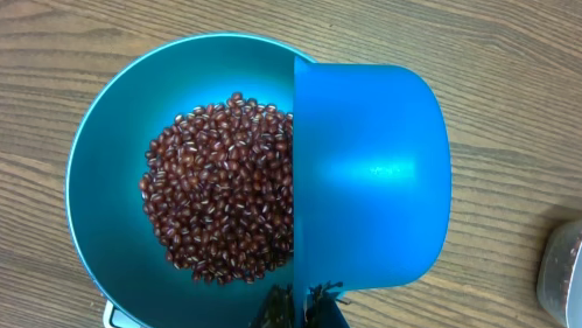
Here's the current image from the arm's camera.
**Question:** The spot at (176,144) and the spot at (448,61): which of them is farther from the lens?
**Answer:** the spot at (448,61)

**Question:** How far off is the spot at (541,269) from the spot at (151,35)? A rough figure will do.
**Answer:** around 365 mm

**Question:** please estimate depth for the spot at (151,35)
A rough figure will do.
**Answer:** around 308 mm

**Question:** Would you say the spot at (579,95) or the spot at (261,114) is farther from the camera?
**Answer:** the spot at (579,95)

